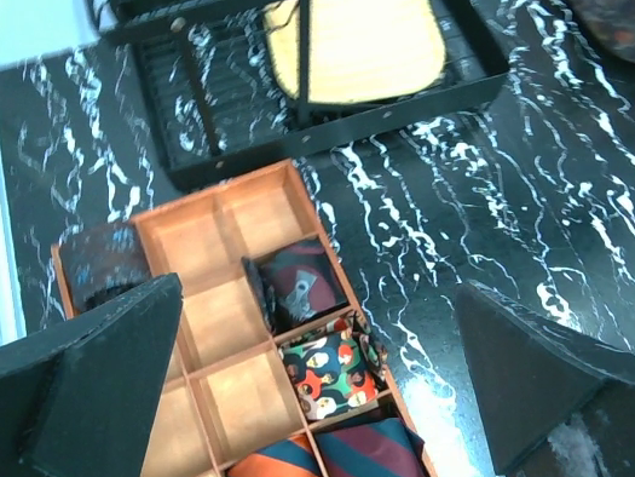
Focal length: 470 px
1. When you look at this photo, can you tell me which of the two, pixel (237,372) or pixel (127,103), is positioned farther away from the camera that took it?
pixel (127,103)
2. Depth reading at pixel (46,0)? (in centimetres) Write numbers in words.
fifty-six centimetres
3. Is the camera closer to pixel (450,19) than to pixel (85,411)?
no
4. Compare pixel (417,26) with pixel (88,441): which one is closer to the camera?
pixel (88,441)
